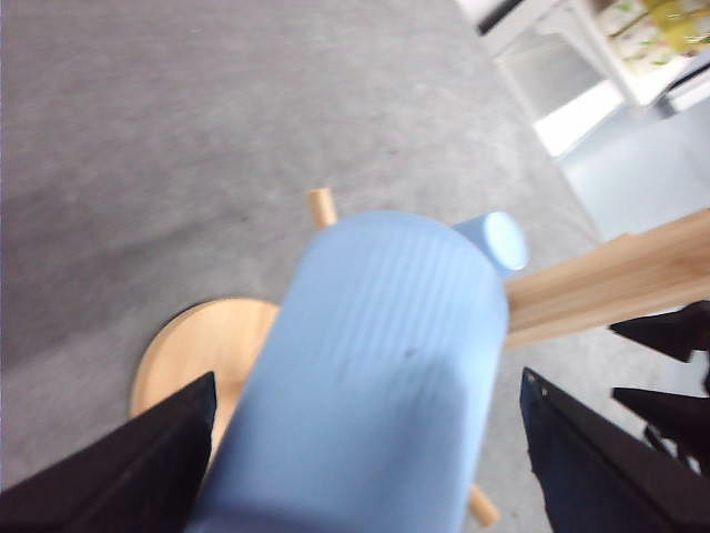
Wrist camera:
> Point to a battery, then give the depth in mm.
I don't see the battery anywhere in the frame.
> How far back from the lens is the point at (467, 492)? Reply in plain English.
The camera is 112 millimetres from the point at (467, 492).
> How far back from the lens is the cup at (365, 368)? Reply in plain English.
The cup at (365, 368) sits about 108 millimetres away.
